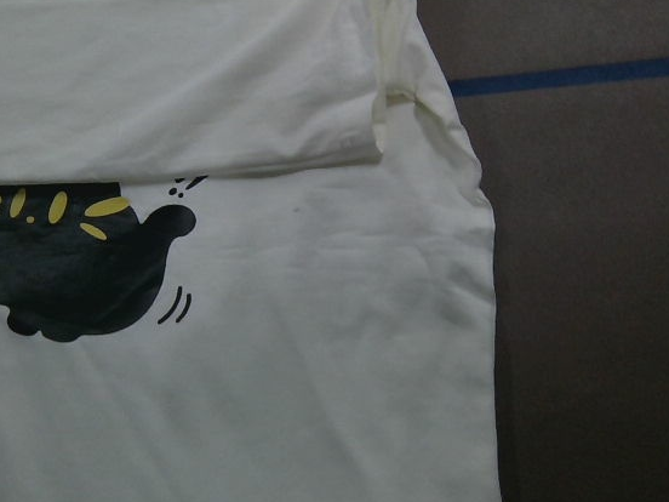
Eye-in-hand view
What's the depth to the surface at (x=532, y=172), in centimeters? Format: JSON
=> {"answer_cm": 26.5}
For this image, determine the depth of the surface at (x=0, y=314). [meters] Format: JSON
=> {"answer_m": 0.308}
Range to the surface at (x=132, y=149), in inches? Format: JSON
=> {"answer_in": 12.4}
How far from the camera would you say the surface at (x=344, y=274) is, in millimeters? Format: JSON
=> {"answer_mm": 269}
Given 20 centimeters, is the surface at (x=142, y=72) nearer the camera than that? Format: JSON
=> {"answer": false}
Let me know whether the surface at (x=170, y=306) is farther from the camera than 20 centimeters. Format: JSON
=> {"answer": true}
